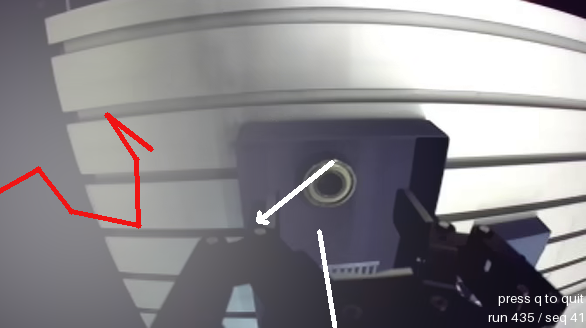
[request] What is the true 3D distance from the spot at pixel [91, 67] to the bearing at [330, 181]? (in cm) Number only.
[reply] 17.4
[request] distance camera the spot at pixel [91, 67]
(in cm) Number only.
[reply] 18.7
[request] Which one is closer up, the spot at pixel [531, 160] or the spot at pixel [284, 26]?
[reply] spot at pixel [284, 26]
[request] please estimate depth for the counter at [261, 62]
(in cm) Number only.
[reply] 18.9
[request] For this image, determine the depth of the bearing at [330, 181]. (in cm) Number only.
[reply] 21.4
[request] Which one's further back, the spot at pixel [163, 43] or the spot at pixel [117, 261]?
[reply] spot at pixel [117, 261]
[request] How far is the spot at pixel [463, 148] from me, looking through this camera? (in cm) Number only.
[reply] 21.6
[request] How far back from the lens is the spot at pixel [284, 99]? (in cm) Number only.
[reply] 20.6
